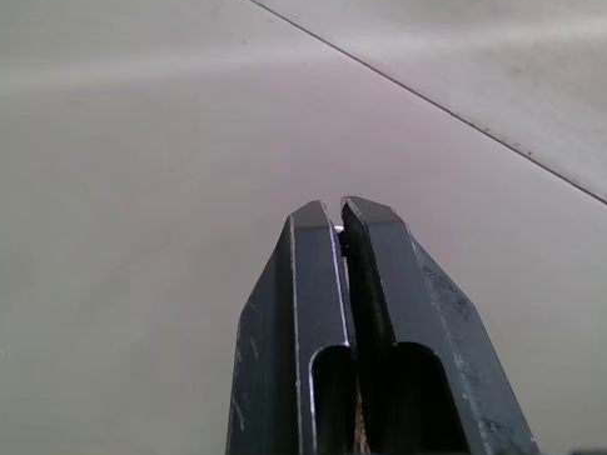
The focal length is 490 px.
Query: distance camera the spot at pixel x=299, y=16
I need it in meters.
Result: 0.190m
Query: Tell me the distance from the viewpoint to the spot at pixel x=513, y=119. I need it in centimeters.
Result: 16.1cm
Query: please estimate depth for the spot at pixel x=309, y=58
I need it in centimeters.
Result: 17.8cm
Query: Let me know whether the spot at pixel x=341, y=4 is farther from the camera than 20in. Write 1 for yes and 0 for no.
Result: 0
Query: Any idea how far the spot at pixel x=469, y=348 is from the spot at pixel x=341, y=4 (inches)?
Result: 6.6in
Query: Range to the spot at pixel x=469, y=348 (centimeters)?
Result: 6.3cm
